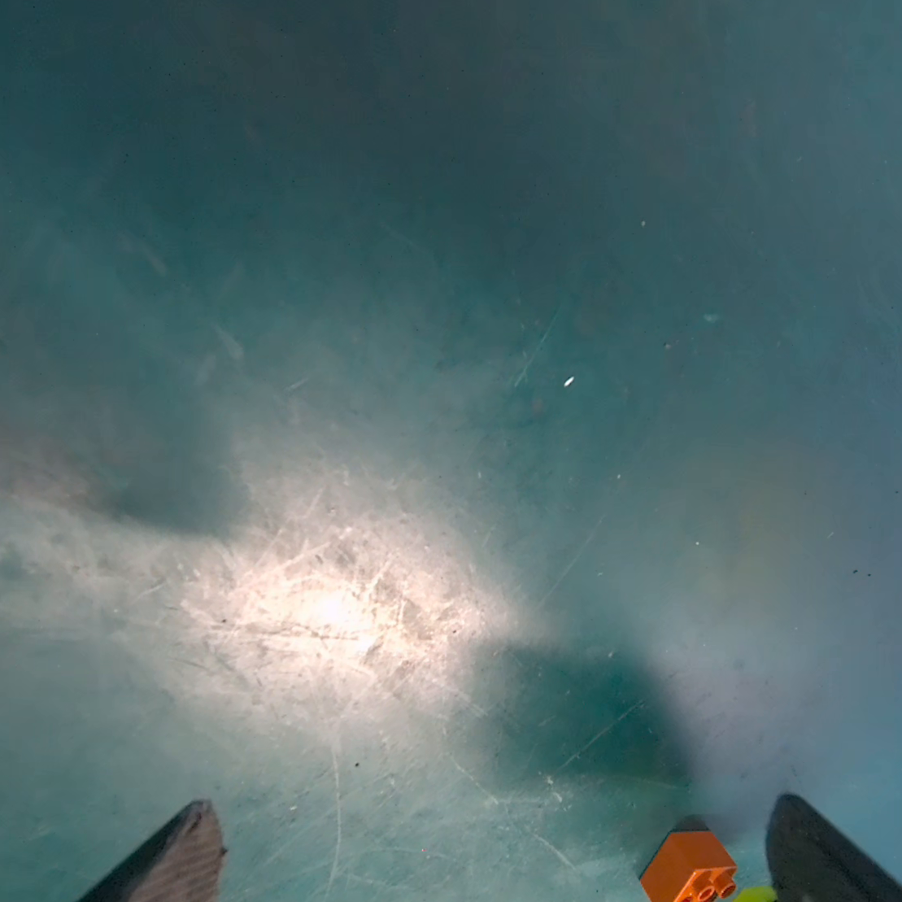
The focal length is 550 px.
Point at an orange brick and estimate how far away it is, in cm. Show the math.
Position in the image: (686, 885)
Edges: (657, 852), (716, 899)
Size in pixels = sqrt((716 - 657)**2 + (899 - 852)**2) = 75 px
Real size ~ 3.6 cm
Distance = focal length * real size / size in pixels = 550 * 3.6 / 75 = 26.4 cm
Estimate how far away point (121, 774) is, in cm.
14.0
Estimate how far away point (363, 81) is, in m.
0.10
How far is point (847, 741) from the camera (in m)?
0.29
